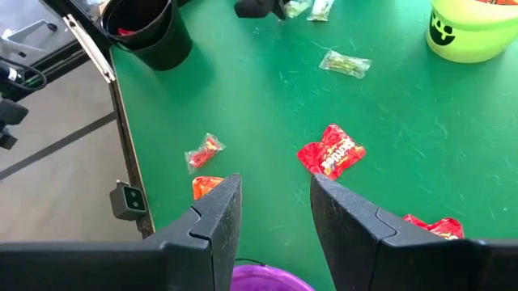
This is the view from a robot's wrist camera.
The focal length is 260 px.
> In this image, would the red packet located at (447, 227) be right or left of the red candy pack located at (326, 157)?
right
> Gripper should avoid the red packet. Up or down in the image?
up
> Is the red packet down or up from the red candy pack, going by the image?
down
